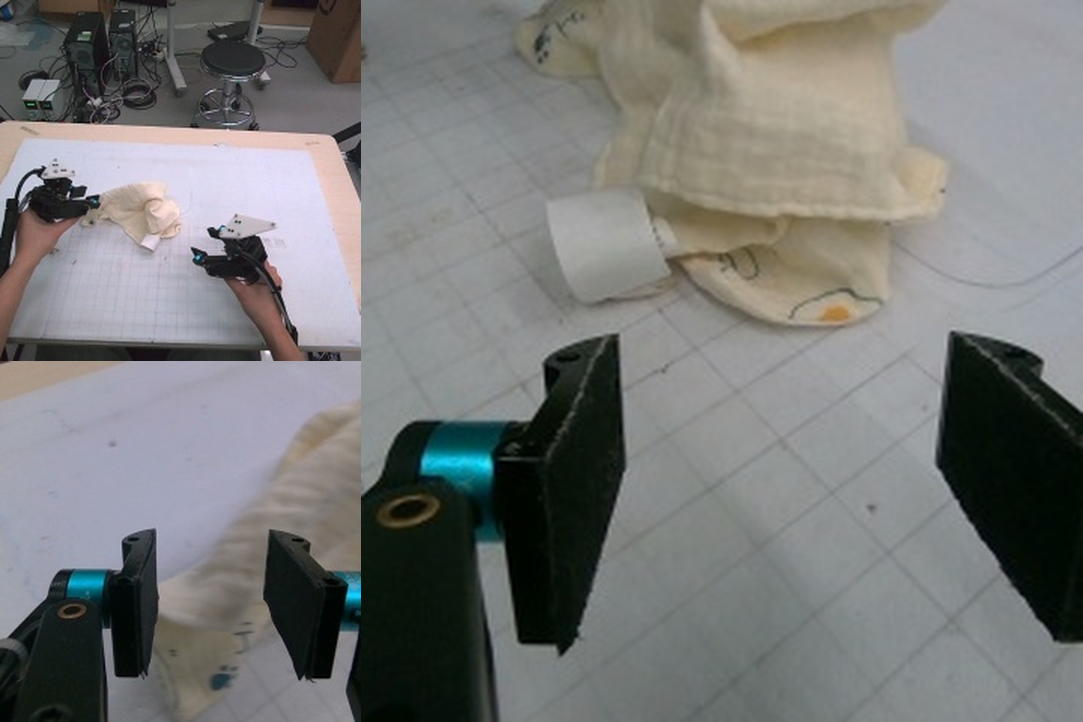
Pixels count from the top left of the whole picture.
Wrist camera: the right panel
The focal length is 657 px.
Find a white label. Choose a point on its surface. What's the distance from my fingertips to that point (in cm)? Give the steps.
Where the fingertips would meet: at (767, 398), depth ~ 11.2 cm
White label: at (600, 241), depth ~ 19.7 cm
Ahead = object depth - fingertip depth = 19.7 - 11.2 = 8.5 cm
Right of the fingertips ~ -4.3 cm
Down from the fingertips ~ -4.2 cm
Total distance = sqrt(ahead**2 + right**2 + down**2) = sqrt(8.5**2 + (-4.3)**2 + (-4.2)**2) = 10.4 cm
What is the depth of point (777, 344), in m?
0.193
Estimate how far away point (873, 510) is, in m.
0.161
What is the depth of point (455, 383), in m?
0.185
